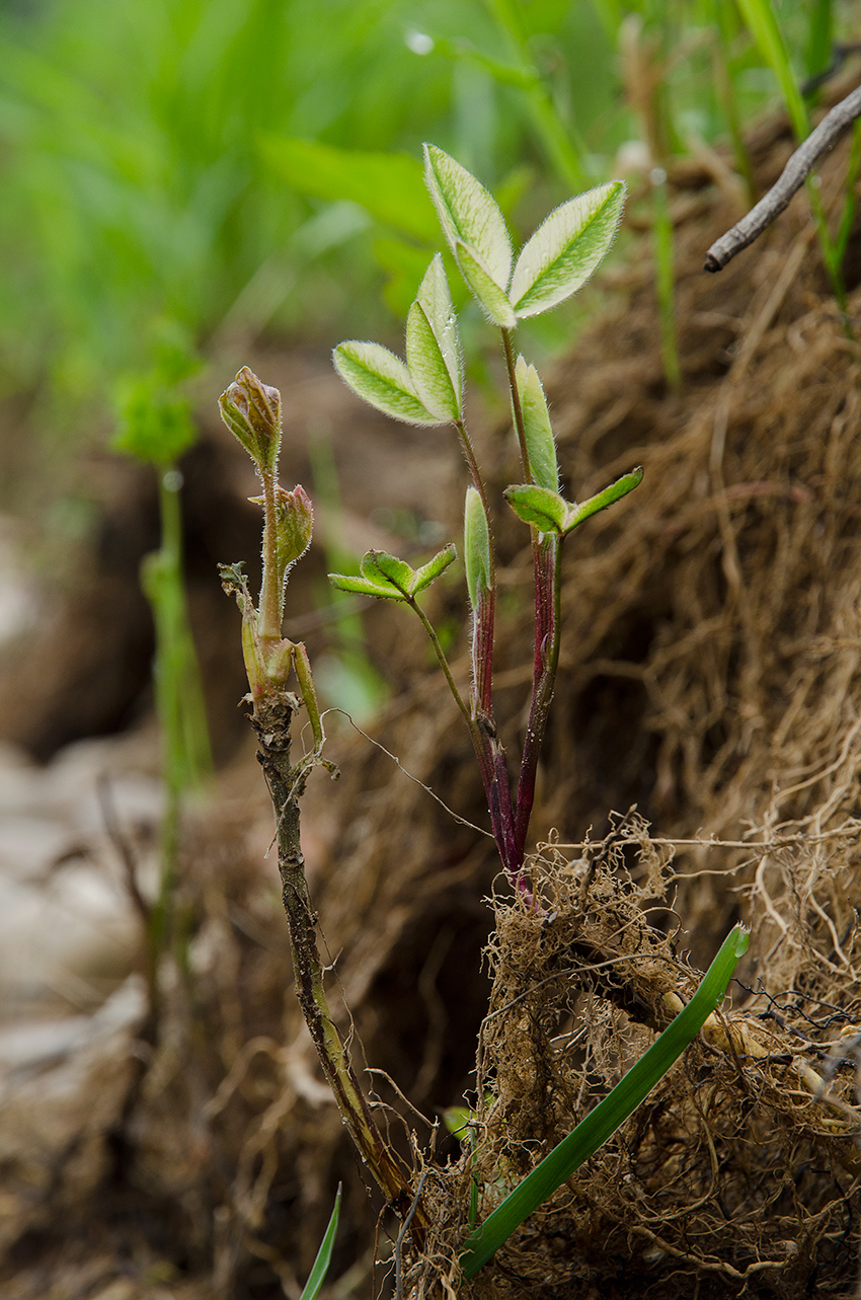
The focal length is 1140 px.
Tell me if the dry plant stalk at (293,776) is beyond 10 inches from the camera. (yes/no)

No

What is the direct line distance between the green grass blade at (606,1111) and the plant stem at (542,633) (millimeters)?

61 millimeters

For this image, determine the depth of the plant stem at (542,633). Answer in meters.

0.151 meters

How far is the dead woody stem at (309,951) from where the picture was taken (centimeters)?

14.9 centimeters

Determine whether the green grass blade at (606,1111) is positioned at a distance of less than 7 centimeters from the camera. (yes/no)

No

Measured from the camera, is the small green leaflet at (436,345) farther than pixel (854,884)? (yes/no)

No

